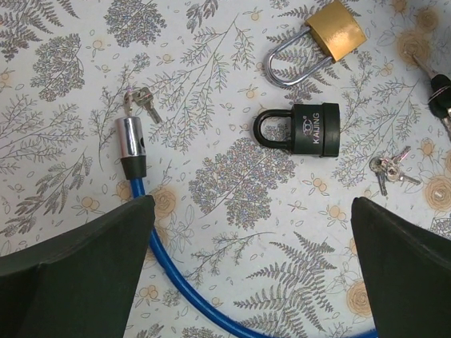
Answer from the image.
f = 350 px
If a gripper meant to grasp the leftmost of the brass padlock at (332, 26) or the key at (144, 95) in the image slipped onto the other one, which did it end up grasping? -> the brass padlock
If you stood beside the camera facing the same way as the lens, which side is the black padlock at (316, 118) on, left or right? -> right
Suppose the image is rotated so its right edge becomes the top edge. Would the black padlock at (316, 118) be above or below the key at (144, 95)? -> above
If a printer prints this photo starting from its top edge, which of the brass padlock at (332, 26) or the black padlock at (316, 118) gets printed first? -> the brass padlock
